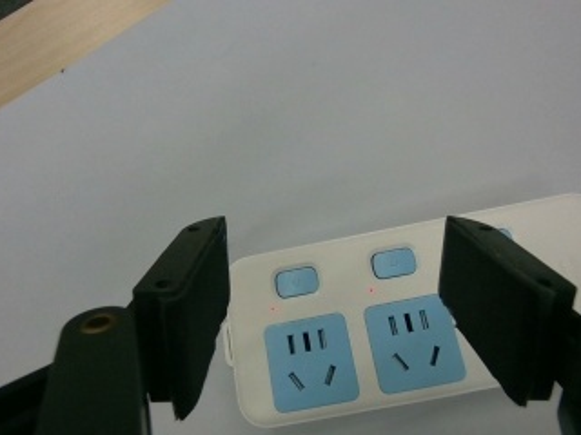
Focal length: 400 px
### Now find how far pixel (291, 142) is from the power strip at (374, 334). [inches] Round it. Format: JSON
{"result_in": 5}

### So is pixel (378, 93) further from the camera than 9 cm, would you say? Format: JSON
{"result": true}

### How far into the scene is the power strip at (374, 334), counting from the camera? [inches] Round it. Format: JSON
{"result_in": 6}

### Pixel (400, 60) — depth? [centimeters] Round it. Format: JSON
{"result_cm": 23}

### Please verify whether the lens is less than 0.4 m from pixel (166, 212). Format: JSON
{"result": true}

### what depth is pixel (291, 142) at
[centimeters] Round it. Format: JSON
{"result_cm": 22}

